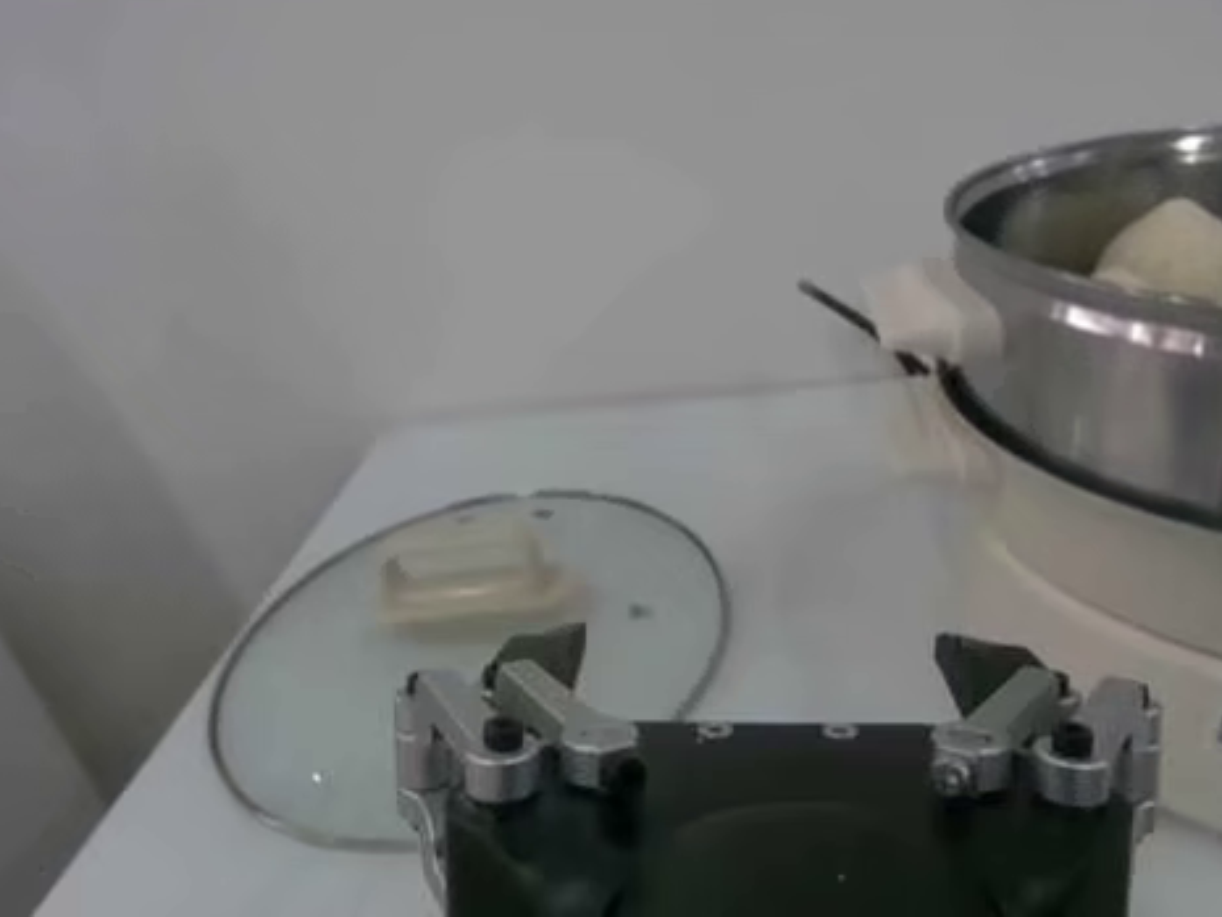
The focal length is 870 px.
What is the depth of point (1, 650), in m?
0.73
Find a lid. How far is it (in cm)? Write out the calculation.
Position in the image: (505, 566)
Opposite edges: (221, 775), (701, 542)
Span in the image = √((701 - 221)² + (775 - 542)²) = 534 px
True span ≈ 28.5 cm
Distance = focal length · true span / span in the image = 870 · 28.5 / 534 = 46.4 cm
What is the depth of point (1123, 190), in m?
0.45
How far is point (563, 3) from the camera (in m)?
0.58
